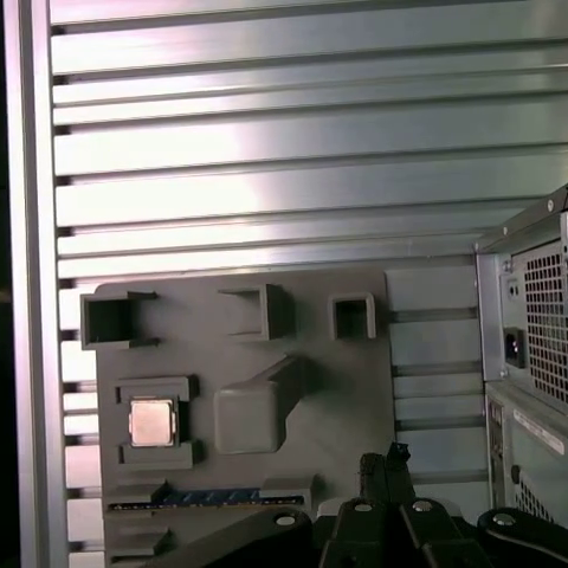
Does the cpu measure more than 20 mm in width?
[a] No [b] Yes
[b]
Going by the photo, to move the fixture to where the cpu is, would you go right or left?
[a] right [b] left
[b]
